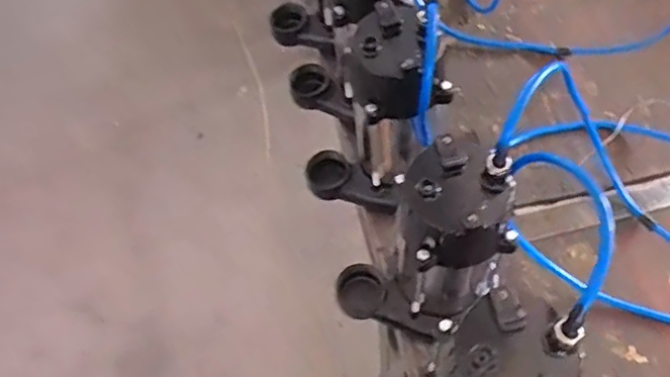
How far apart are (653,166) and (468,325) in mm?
454

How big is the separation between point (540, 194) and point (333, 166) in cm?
26.5

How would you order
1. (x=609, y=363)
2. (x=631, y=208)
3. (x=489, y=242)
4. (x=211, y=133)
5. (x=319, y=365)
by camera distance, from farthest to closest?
(x=211, y=133) > (x=319, y=365) > (x=631, y=208) > (x=609, y=363) > (x=489, y=242)

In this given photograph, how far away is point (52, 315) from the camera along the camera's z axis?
1610 mm

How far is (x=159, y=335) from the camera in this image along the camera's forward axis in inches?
62.95

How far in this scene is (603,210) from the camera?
0.386 metres

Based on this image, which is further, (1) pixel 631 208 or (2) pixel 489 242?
(1) pixel 631 208

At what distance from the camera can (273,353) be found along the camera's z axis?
1.578 metres

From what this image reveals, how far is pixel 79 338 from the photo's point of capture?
5.186 feet

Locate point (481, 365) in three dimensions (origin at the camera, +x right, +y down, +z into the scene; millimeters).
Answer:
(100, 121, 402)

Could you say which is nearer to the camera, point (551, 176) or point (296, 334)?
point (551, 176)

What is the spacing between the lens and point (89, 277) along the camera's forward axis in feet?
5.396

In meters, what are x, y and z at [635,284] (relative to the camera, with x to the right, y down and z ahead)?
(0.341, 0.109, 0.672)

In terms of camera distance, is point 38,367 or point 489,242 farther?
point 38,367

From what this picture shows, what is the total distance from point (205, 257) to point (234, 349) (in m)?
0.281

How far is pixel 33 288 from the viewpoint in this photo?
1641 millimetres

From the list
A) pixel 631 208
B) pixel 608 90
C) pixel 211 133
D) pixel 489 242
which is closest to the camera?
pixel 489 242

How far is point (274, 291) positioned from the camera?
5.321ft

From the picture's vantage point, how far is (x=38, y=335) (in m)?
1.583

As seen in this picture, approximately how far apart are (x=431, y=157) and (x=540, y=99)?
1.274 ft

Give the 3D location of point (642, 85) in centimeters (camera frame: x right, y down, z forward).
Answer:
(42.6, -14.3, 81.9)

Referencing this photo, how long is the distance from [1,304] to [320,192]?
1.317 meters

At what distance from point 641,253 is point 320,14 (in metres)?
0.516
